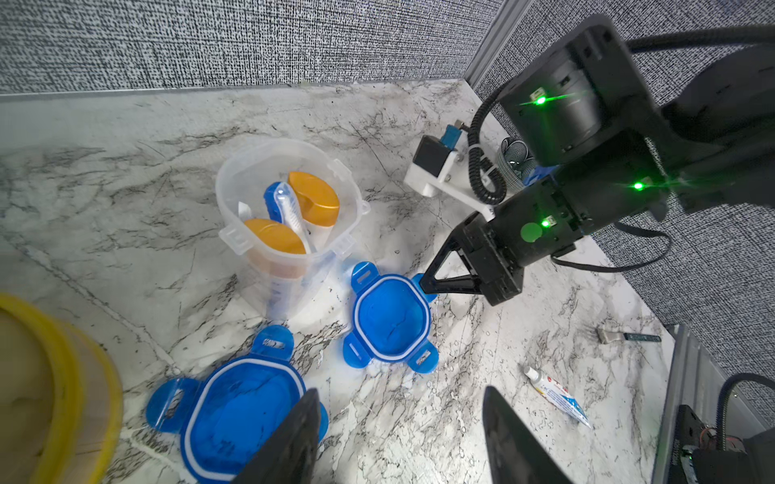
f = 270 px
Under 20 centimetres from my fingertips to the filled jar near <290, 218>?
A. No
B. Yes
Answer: B
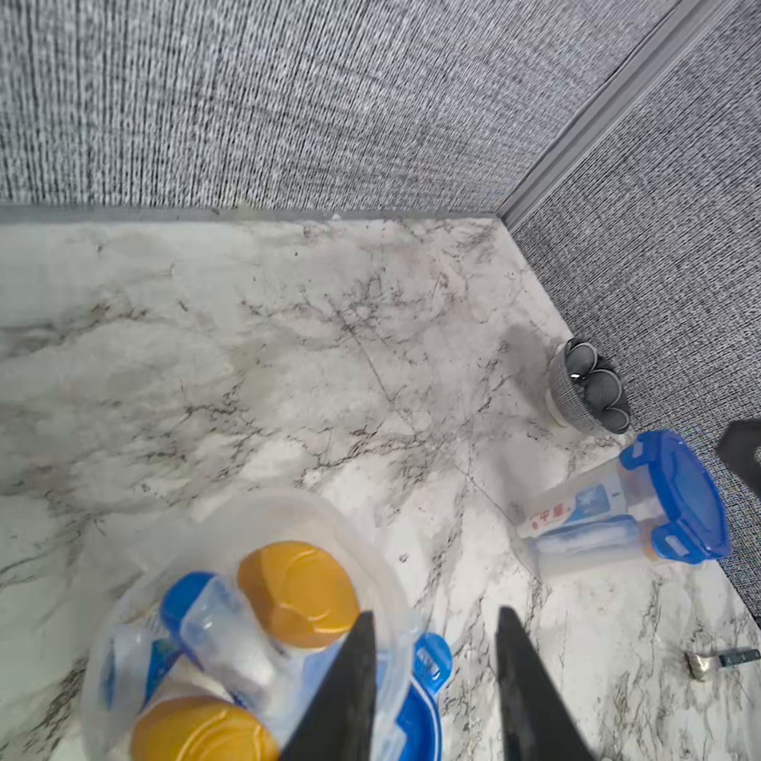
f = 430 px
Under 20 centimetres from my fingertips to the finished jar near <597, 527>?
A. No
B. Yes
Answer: A
